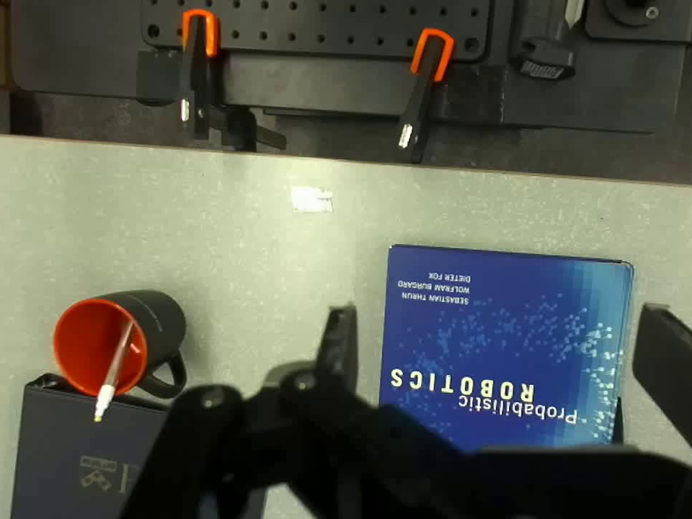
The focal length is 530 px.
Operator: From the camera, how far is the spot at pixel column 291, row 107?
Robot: 485 mm.
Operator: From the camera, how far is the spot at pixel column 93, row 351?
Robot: 526 mm.
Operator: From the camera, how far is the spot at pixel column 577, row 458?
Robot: 91 mm.
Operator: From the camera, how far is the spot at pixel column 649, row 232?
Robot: 447 mm.
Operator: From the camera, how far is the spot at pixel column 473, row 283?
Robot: 453 mm.
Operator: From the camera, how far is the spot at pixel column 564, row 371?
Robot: 445 mm.
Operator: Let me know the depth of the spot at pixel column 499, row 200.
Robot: 473 mm.
